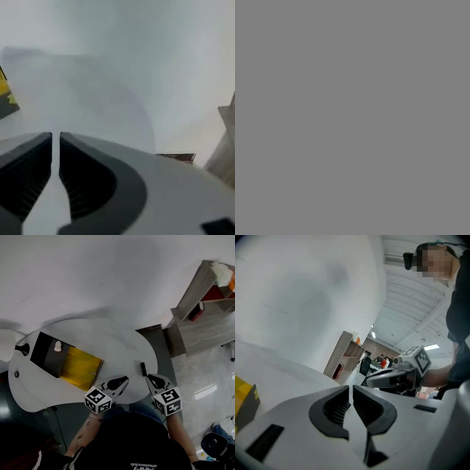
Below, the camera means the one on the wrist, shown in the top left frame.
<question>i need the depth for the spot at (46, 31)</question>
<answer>47.4cm</answer>
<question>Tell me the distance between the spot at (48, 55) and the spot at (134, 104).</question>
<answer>46.6cm</answer>
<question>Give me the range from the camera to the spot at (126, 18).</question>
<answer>44.1cm</answer>
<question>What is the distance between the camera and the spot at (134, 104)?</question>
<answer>30.3cm</answer>
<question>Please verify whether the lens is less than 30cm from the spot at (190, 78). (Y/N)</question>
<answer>N</answer>
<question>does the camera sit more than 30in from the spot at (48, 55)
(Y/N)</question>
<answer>N</answer>
